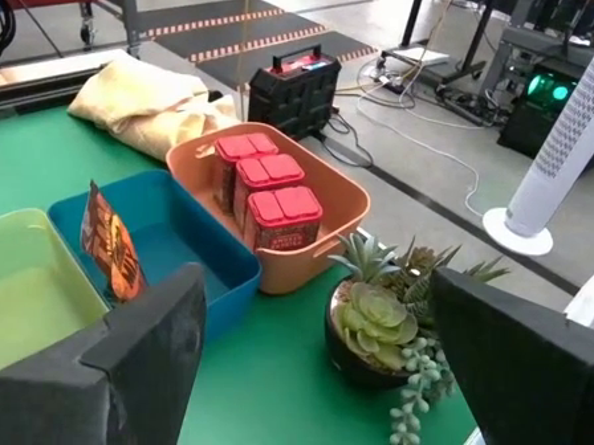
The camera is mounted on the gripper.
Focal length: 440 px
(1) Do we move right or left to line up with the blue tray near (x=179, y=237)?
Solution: Hmm, left.
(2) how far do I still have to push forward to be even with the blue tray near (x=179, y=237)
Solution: About 13.5 inches along the axis.
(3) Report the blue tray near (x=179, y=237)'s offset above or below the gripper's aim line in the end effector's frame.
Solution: Shift 5.6 inches down.
